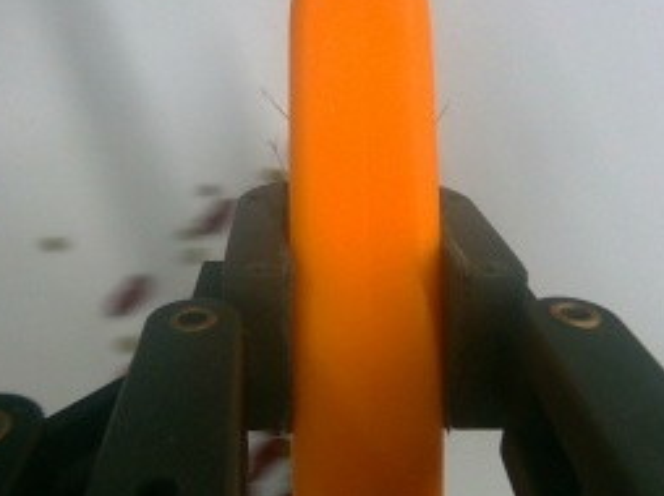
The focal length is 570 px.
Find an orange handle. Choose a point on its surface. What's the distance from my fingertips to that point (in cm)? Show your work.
Where the fingertips would meet: pixel (352, 270), depth: about 11.2 cm
Orange handle: pixel (364, 178), depth: about 6.8 cm
Ahead = object depth - fingertip depth = 6.8 - 11.2 = -4.4 cm
Right of the fingertips: about -0.2 cm
Down from the fingertips: about -1.3 cm
Distance = sqrt(ahead^2 + right^2 + down^2) = sqrt((-4.4)^2 + (-0.2)^2 + (-1.3)^2) = 4.6 cm
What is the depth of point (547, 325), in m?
0.062
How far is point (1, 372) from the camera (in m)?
0.168
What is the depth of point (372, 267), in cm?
6.7
